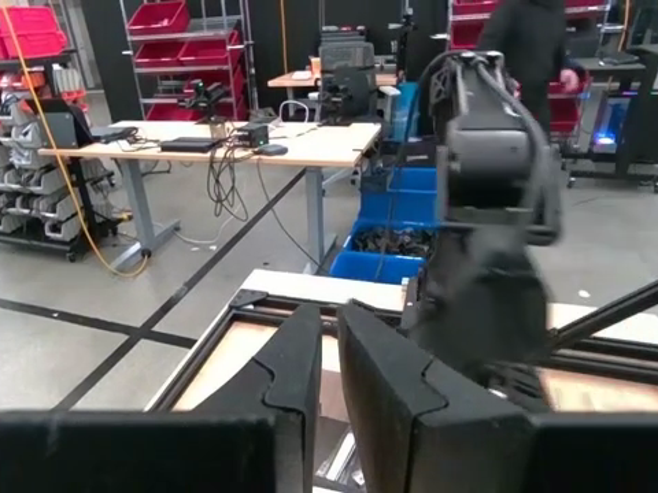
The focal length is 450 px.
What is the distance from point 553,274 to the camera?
102.52 inches

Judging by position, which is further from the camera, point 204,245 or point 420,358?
point 204,245

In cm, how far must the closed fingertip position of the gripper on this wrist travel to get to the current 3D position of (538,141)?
28.2

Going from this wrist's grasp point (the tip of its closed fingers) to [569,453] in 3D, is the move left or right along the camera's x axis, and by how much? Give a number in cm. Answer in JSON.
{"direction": "right", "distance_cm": 1.9}

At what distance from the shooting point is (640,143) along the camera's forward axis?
3602 mm

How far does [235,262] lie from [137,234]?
76.9cm

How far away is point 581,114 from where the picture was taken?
161.40 inches

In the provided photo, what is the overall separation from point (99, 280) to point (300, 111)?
2546mm

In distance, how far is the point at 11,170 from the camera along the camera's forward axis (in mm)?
2739

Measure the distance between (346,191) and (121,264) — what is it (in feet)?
6.34

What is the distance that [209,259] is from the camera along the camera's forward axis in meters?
2.92

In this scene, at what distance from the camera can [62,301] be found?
248.1 centimetres

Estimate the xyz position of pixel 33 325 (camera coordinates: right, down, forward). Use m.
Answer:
(-1.621, 0.432, 2.277)

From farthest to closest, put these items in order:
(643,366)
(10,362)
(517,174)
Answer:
(10,362), (643,366), (517,174)

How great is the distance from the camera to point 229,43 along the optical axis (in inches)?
196.07

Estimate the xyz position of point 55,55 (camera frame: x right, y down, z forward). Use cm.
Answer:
(-172.0, -120.4, 263.2)

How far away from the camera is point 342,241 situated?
3048 millimetres

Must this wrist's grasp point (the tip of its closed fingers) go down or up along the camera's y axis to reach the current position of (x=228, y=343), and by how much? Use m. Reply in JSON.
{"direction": "down", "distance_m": 0.150}

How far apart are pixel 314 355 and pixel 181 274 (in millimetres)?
2827

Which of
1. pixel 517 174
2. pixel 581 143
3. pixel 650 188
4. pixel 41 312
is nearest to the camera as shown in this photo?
pixel 517 174

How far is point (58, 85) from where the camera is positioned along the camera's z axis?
8.613 ft

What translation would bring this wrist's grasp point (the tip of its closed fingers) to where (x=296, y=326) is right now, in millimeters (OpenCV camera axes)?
(-7, -4, -19)

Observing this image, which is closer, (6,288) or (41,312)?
(41,312)

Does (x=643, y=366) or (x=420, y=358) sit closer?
(x=420, y=358)

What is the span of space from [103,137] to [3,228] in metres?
1.25

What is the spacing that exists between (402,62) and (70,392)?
3688 millimetres

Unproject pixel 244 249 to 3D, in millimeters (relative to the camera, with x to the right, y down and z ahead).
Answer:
(-588, 23, 3023)
